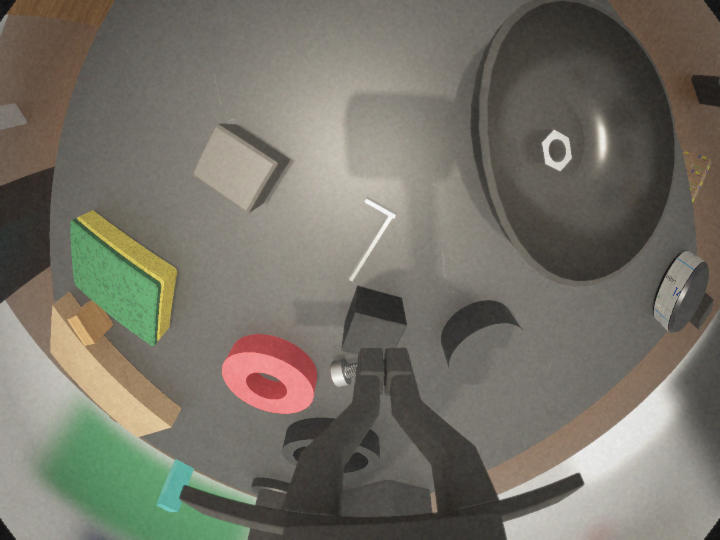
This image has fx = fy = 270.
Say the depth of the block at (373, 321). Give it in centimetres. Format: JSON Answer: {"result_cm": 13.6}
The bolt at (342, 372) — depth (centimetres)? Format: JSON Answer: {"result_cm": 17.2}
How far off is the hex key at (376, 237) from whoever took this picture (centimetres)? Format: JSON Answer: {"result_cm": 14.2}
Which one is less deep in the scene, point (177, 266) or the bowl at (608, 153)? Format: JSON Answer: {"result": "bowl at (608, 153)"}
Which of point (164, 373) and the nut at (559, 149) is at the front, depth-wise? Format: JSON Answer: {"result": "nut at (559, 149)"}
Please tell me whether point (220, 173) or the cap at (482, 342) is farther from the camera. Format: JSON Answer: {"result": "cap at (482, 342)"}
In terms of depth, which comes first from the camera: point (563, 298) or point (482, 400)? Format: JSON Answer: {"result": "point (563, 298)"}
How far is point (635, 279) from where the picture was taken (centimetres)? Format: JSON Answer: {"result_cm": 15.1}
